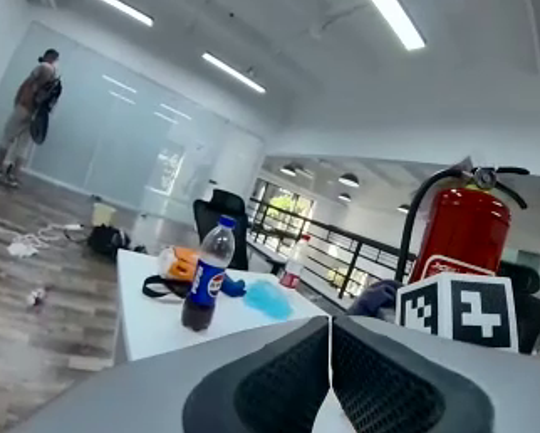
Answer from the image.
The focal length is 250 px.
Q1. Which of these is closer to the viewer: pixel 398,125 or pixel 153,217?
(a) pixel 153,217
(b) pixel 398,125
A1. b

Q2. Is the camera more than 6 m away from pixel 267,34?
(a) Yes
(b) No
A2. b

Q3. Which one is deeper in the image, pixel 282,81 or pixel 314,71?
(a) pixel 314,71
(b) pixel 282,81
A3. b

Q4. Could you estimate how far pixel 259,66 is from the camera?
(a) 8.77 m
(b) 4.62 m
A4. b

